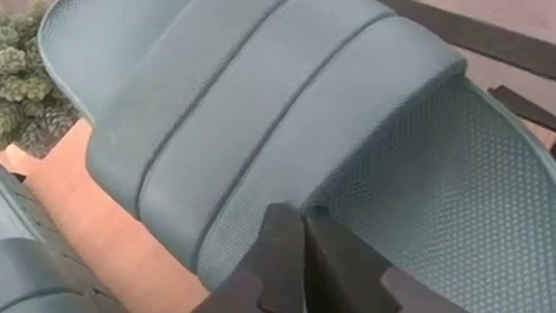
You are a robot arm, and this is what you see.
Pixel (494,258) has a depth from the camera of 11 cm.
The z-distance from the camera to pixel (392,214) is 12 cm.
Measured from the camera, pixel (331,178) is 11 cm away.
